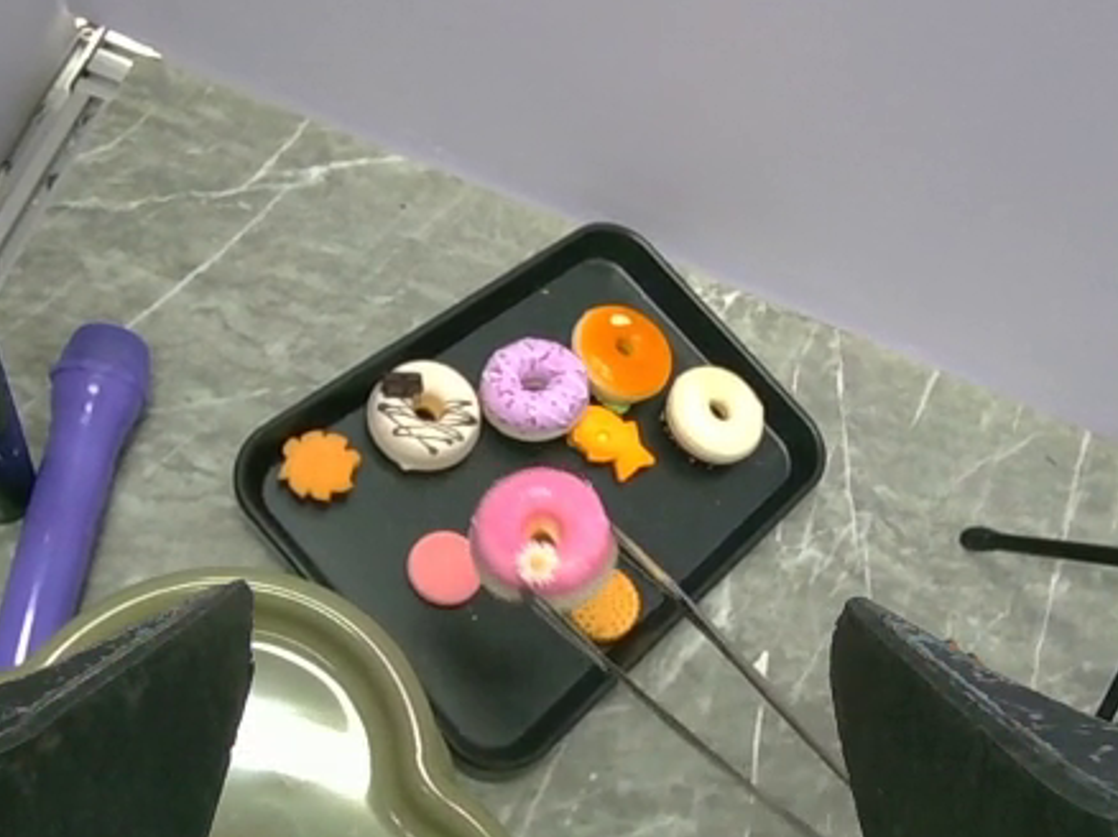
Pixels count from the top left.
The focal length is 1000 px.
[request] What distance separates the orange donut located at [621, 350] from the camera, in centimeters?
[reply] 66.1 cm.
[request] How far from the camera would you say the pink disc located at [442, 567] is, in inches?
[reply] 23.0 in.
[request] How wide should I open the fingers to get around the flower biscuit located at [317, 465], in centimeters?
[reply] 4.1 cm.
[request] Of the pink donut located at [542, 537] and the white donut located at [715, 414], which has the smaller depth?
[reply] The pink donut.
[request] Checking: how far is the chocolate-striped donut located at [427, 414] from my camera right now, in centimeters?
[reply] 60.1 cm.
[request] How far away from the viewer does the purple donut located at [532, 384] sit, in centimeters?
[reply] 62.3 cm.
